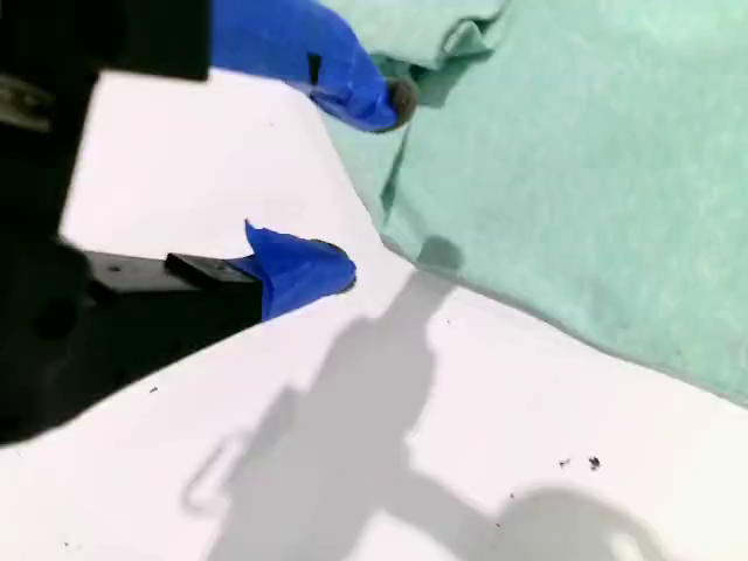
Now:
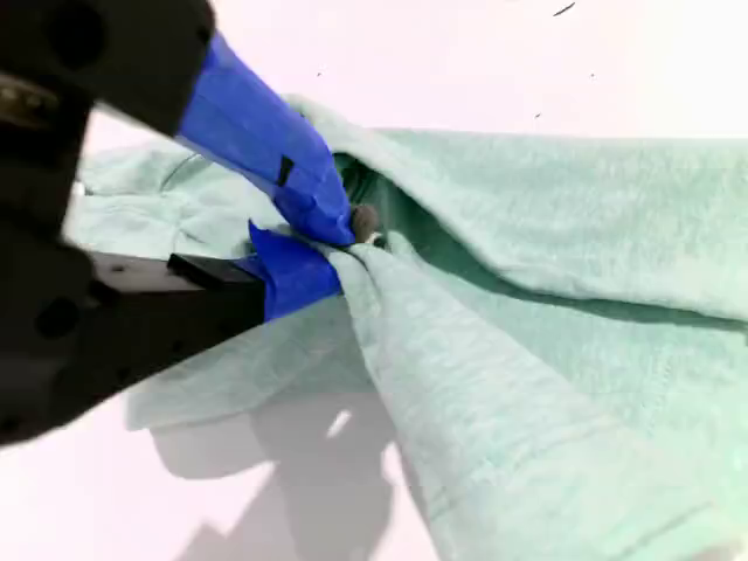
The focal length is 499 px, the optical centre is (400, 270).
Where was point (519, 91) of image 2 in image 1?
out of view
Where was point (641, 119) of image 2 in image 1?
out of view
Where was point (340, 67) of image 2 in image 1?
out of view
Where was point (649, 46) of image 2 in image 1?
out of view
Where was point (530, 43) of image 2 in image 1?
out of view
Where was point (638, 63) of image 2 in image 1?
out of view
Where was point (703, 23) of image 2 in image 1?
out of view
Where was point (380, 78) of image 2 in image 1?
out of view
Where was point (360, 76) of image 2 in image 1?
out of view
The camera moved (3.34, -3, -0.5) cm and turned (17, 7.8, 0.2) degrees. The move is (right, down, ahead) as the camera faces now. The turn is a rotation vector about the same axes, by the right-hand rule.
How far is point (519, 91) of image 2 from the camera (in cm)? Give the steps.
In image 1: out of view, so can't triangulate
Depth by eye ≈ 25.1 cm
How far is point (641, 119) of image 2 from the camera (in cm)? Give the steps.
In image 1: out of view, so can't triangulate
Depth by eye ≈ 21.4 cm
